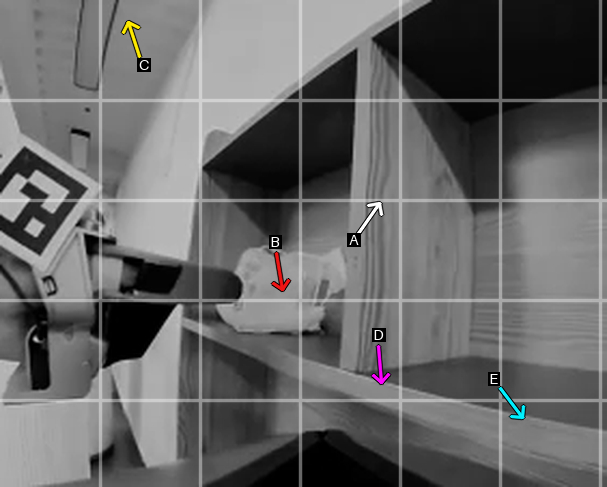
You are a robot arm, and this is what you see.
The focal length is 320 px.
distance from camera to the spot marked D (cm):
14.0
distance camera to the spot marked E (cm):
8.9
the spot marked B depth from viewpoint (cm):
30.8
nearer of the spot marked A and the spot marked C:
spot marked A
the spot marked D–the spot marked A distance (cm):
9.5
